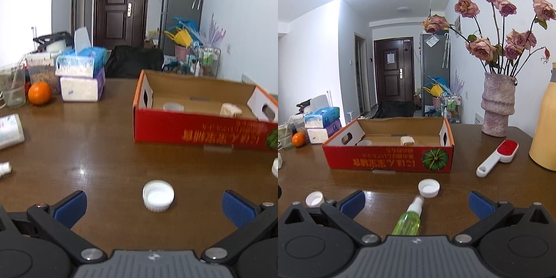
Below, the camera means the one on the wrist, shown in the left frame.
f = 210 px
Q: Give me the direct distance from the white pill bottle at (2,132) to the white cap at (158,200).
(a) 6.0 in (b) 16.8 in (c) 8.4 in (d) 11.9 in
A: d
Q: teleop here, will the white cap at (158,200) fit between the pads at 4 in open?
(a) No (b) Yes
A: b
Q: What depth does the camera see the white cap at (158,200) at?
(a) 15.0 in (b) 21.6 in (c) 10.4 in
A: c
